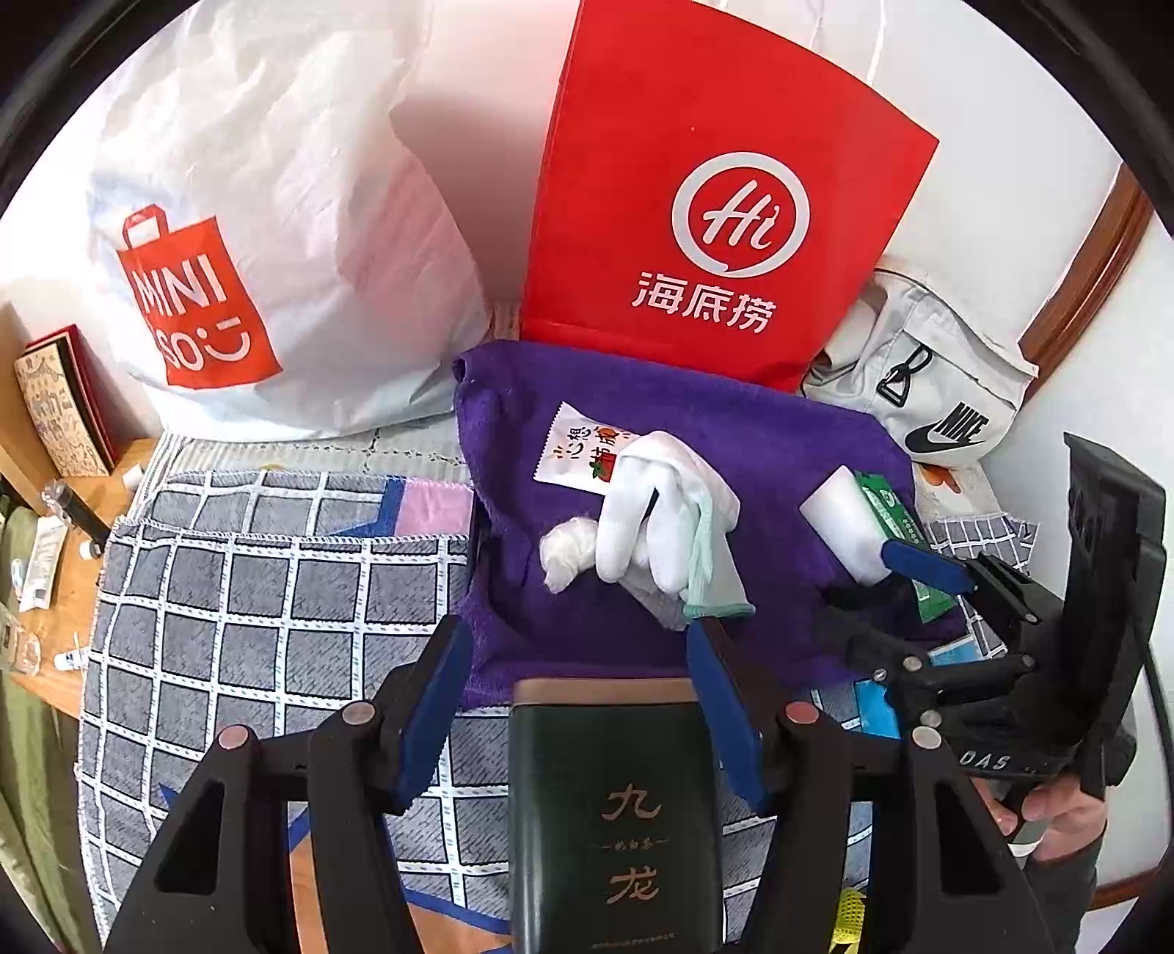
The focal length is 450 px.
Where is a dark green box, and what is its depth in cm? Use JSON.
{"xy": [617, 808], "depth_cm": 13.2}
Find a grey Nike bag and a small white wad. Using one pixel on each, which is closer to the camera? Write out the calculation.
Grey Nike bag: pixel (932, 382), depth ≈ 30.0 cm
Small white wad: pixel (567, 551), depth ≈ 22.6 cm
Depths: 22.6 < 30.0
Answer: small white wad
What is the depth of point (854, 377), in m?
0.330
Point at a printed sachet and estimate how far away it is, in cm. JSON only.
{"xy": [580, 441], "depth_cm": 28.1}
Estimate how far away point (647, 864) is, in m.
0.121
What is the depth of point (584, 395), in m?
0.297
